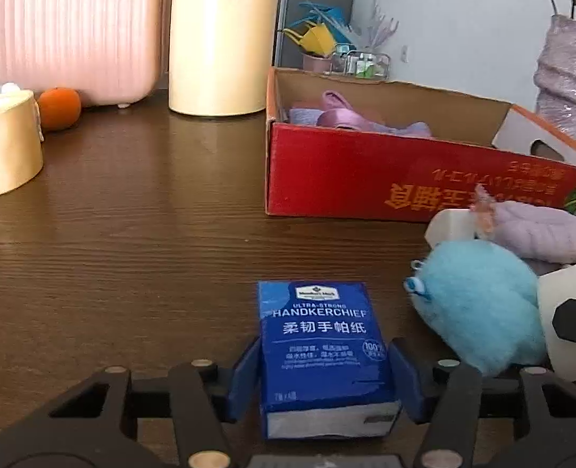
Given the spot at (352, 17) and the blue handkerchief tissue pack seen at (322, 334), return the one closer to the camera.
The blue handkerchief tissue pack seen at (322, 334)

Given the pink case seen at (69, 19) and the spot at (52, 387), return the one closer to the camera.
The spot at (52, 387)

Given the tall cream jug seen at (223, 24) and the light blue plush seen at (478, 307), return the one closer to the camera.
The light blue plush

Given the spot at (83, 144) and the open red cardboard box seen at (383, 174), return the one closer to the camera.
The open red cardboard box seen at (383, 174)

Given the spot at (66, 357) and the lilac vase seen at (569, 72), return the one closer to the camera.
The spot at (66, 357)

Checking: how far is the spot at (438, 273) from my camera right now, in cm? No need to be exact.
Approximately 19 cm

